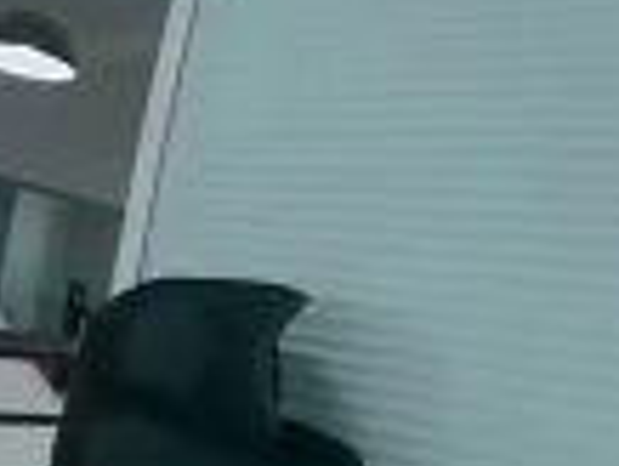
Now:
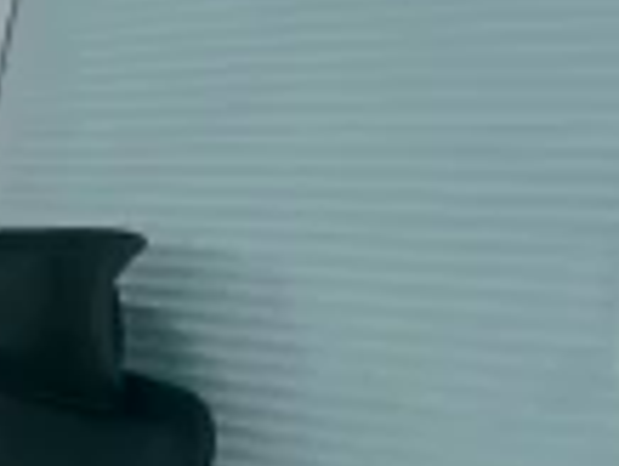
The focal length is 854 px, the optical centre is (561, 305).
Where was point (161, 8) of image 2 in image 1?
[319, 54]
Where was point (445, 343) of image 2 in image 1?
[592, 386]
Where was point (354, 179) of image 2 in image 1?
[506, 223]
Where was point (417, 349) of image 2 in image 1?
[564, 391]
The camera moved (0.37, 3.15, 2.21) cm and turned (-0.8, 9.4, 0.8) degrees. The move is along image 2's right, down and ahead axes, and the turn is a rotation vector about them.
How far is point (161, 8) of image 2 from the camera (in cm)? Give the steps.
Match in image 1: (319, 54)
Lens distortion: too large to triangulate
Estimated depth ≈ 93.3 cm
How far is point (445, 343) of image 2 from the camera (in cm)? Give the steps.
Match in image 1: (592, 386)
Lens distortion: small
With the camera's turn undone = (592, 386) rotated by (0.8, -9.4, -0.8) degrees = (452, 375)
Parallax in y = 375 − 343 = 32 px
Pixels from centre = 375 − 305 = 70 px
Depth = (focal length × move down − pixels from centre × move ahead) / parallax = (854 × 3.15 − 70 × 2.21) / 32 = (2690.1 − 154.7) / 32 = 2535.4 / 32 = 79.2 cm
